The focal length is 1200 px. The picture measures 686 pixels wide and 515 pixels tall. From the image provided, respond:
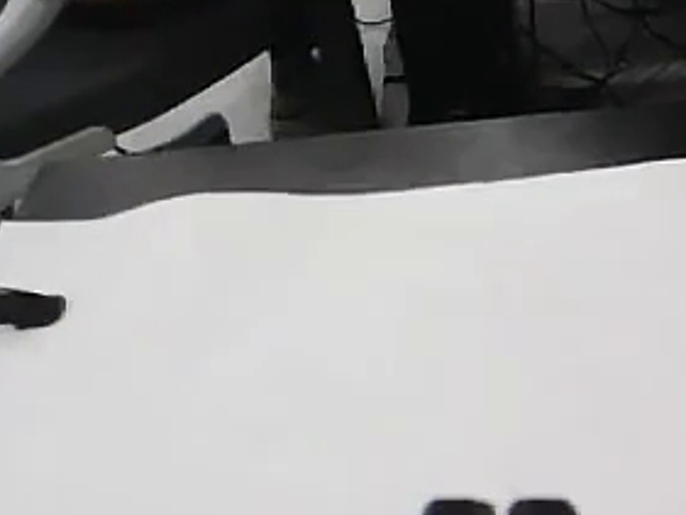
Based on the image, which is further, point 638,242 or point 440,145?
point 440,145

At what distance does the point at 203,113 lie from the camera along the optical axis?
2.12 meters

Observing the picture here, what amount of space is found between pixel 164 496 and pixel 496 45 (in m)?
1.32

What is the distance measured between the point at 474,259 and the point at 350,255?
0.07 meters

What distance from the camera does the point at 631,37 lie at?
2173 mm

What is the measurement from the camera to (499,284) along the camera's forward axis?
0.58 m

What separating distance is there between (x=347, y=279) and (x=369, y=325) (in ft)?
0.13

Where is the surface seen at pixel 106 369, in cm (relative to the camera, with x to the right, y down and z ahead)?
(-11.1, 5.3, 58.9)

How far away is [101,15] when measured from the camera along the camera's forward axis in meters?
1.56

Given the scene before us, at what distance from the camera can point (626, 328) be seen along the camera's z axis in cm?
54.0

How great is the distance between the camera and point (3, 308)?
2.054ft

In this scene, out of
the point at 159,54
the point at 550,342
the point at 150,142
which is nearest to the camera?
the point at 550,342

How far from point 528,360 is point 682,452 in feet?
0.29

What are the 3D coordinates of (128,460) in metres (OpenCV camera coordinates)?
(-0.092, 0.088, 0.537)

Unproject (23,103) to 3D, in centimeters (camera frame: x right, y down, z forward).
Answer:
(-36.3, -17.7, 144.7)

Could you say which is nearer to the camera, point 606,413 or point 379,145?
point 606,413

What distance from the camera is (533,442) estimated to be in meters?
0.50

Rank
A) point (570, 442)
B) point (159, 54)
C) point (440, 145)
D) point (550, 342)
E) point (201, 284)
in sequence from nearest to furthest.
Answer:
point (570, 442), point (550, 342), point (201, 284), point (440, 145), point (159, 54)

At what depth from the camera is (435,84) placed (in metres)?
1.77

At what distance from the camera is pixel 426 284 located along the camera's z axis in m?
0.59

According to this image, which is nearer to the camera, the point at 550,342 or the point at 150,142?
the point at 550,342

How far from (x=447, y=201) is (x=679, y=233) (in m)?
0.13
